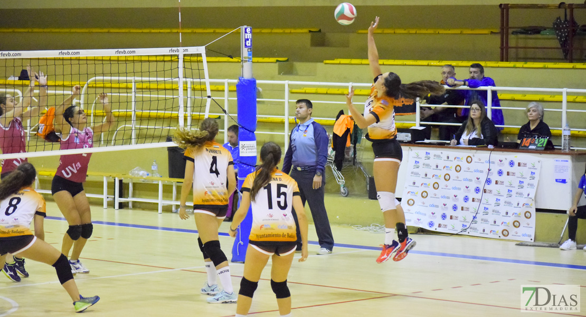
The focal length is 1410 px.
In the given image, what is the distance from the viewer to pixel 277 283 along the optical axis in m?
10.4

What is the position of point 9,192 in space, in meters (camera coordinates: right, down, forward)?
(-2.40, 0.28, 11.93)

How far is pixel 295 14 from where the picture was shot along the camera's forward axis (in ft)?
112

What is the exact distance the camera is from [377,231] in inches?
877

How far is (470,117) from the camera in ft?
69.7

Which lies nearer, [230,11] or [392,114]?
[392,114]

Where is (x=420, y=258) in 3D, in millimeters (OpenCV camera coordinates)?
(1631, 1273, 18000)

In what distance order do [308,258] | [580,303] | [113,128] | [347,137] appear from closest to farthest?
1. [580,303]
2. [308,258]
3. [347,137]
4. [113,128]

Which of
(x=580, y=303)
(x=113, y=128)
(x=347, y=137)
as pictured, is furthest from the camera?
(x=113, y=128)

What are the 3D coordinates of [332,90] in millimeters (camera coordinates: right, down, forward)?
(760, -1320, 27172)

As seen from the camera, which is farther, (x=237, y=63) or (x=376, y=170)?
(x=237, y=63)

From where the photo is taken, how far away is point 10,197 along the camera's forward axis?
1204 cm

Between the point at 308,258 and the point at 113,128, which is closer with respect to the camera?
the point at 308,258

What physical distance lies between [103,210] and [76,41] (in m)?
10.7

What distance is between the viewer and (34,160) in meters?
30.0

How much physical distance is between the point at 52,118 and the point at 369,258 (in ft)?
25.3

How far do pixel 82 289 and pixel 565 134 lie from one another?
8.57 m

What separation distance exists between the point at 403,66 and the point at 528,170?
6.47 metres

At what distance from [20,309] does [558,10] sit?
18116mm

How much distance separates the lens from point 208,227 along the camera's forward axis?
1295 cm

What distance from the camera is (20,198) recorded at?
12.1 metres

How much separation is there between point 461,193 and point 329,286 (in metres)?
6.89

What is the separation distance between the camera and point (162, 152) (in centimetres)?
2789
